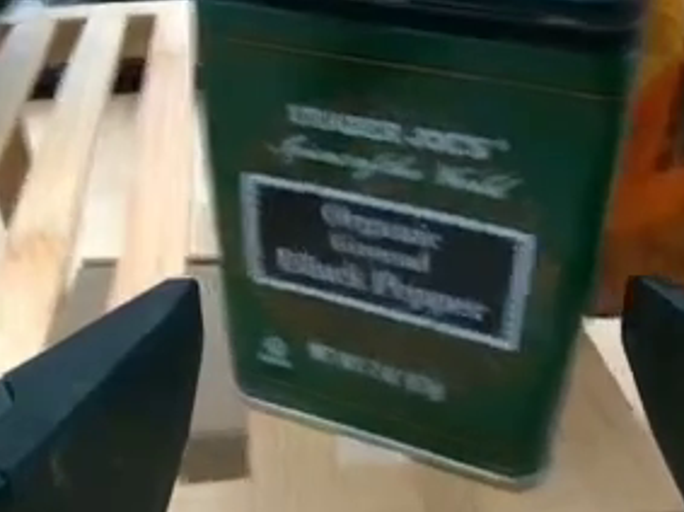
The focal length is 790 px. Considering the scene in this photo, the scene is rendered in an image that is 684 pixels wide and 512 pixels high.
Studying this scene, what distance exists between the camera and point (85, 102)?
23.5cm

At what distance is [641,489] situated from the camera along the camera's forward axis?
0.132 m

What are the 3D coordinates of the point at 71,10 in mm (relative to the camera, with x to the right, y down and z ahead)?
(-110, -100, 312)

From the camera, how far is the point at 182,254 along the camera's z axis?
6.70 inches

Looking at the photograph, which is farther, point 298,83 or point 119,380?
point 298,83

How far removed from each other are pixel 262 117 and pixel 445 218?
0.029 meters

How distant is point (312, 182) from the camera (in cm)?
11.3

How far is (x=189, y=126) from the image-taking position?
21.9 centimetres

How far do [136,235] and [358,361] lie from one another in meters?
0.072

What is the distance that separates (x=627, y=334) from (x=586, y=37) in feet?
0.141

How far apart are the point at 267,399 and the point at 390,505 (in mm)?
29

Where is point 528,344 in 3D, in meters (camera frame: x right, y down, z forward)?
(0.027, 0.013, 0.117)

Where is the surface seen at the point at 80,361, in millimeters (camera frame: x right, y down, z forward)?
(-26, 10, 79)

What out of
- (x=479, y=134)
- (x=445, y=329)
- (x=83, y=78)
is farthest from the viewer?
(x=83, y=78)

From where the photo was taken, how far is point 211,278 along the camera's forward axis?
0.166m

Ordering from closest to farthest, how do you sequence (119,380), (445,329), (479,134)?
1. (119,380)
2. (479,134)
3. (445,329)

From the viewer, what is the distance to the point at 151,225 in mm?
179

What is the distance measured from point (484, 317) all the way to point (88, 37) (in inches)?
8.84

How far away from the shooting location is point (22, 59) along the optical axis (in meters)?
0.270

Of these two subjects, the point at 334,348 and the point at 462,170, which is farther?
the point at 334,348

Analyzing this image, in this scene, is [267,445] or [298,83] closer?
[298,83]

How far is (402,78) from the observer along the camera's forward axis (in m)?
0.097

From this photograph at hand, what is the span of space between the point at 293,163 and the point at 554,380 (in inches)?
2.01
